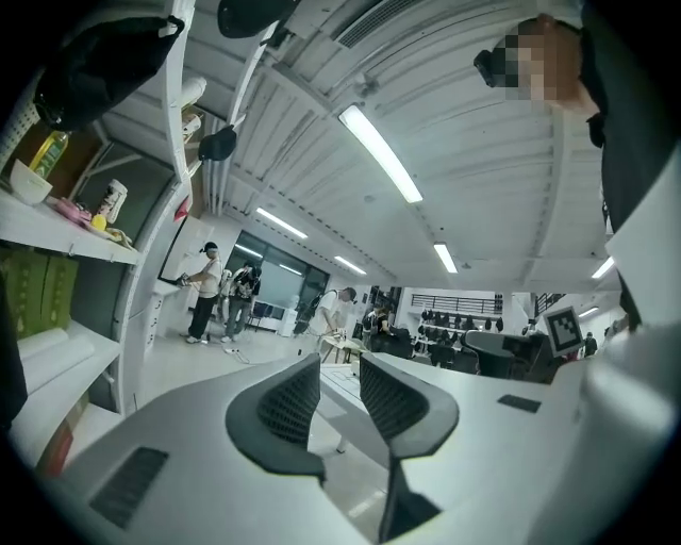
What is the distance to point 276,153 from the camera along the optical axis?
197.5cm

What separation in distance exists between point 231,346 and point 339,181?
10.640ft

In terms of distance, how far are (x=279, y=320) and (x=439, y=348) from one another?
4.44 metres

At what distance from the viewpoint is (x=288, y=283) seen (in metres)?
5.08

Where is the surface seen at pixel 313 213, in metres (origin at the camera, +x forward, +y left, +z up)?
(3.314, 0.533, 1.337)

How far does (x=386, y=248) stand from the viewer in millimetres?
3794

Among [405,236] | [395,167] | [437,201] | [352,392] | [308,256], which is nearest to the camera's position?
[352,392]

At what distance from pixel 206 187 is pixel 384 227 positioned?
3693 mm

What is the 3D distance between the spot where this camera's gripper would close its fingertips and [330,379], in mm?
734

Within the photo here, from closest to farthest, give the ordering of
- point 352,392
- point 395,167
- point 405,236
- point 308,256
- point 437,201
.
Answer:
point 352,392, point 395,167, point 437,201, point 405,236, point 308,256

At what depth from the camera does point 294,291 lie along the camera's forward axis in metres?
5.18

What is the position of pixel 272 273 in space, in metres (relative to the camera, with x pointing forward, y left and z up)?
(4.765, 2.012, 0.072)

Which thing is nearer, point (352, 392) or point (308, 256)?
point (352, 392)

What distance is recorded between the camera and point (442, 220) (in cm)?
229.9

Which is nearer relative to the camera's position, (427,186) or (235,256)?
(427,186)

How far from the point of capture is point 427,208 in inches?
85.87

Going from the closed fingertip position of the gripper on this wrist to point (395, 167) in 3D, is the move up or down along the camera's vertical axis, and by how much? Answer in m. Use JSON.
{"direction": "up", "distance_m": 1.105}

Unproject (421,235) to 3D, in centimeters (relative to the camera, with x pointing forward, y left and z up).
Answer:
(251.9, -142.5, 67.6)

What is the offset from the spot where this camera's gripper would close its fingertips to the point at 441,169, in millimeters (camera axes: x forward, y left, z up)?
(1409, -1214, 1311)

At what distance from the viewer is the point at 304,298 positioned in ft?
17.44

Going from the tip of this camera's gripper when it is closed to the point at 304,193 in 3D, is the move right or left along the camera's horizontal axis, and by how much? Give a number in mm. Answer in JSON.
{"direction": "left", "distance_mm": 621}

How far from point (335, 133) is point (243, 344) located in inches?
143.06

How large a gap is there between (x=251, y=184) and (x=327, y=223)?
1.75 meters

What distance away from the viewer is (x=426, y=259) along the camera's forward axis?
3.60 metres

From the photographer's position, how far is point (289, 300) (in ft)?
16.66

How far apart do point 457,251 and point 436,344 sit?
6.840 ft

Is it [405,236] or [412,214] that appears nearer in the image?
[412,214]
